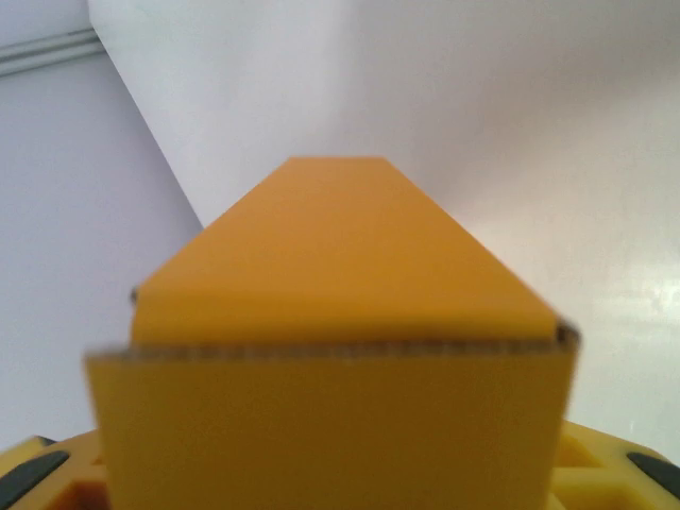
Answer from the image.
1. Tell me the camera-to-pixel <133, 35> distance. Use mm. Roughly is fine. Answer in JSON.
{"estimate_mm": 527}
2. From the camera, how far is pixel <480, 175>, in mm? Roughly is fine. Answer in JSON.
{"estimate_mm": 188}
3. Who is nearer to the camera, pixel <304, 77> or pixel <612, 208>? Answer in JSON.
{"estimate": "pixel <612, 208>"}
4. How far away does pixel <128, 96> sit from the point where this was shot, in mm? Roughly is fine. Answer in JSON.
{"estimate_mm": 693}
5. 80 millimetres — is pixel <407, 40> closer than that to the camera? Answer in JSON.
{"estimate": false}
